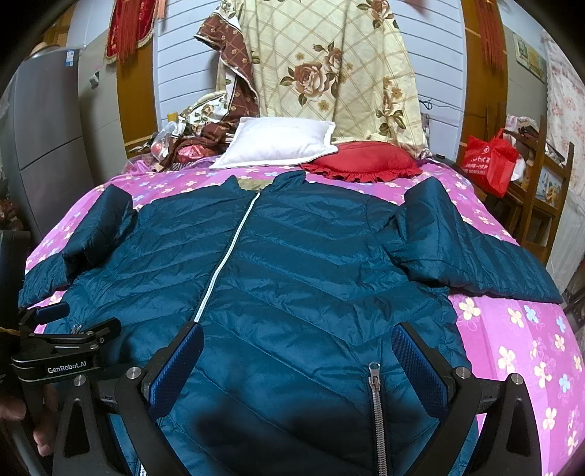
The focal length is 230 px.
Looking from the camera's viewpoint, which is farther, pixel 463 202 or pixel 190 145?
pixel 190 145

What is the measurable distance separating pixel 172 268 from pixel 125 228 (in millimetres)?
177

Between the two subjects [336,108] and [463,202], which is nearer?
[463,202]

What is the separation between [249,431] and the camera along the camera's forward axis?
0.12 meters

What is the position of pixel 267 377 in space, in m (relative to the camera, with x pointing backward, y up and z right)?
(-0.162, -0.094, -0.022)

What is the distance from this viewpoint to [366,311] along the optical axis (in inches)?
8.44

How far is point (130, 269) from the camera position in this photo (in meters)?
0.27

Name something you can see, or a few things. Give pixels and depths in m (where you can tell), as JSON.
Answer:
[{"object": "white pillow", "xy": [278, 147], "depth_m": 0.689}, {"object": "red bag", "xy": [490, 161]}, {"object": "flowered quilt", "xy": [329, 73], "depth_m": 0.720}, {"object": "red ruffled cushion", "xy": [362, 161], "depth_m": 0.610}]

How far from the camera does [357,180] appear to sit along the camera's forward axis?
0.57m

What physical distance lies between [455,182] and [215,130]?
37.63 inches

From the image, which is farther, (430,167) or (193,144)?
(193,144)

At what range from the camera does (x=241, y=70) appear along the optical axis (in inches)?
27.27

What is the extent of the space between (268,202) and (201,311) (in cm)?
25.1

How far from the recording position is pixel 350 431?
0.13 meters

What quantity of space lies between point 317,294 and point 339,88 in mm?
973

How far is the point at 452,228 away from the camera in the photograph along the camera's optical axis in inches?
10.28

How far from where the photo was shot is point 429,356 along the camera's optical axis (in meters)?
0.07

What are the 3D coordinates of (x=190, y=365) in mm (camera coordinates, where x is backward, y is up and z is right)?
(-89, -49, -49)
